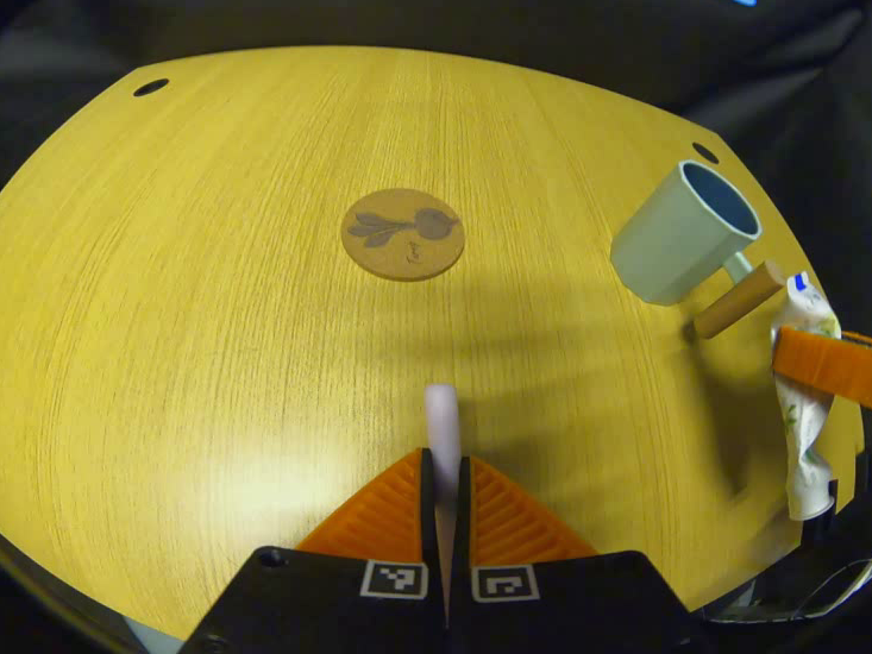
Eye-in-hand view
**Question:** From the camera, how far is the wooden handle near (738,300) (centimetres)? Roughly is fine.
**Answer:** around 18 centimetres

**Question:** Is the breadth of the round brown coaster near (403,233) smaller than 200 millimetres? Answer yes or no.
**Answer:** yes

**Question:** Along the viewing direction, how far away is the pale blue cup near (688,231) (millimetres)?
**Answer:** around 192 millimetres

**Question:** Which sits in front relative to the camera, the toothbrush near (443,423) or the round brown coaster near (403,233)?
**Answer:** the toothbrush

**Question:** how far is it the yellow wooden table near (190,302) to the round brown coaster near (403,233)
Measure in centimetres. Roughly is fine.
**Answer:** around 15 centimetres

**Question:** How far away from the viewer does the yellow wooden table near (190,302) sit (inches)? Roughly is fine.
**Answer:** around 8 inches

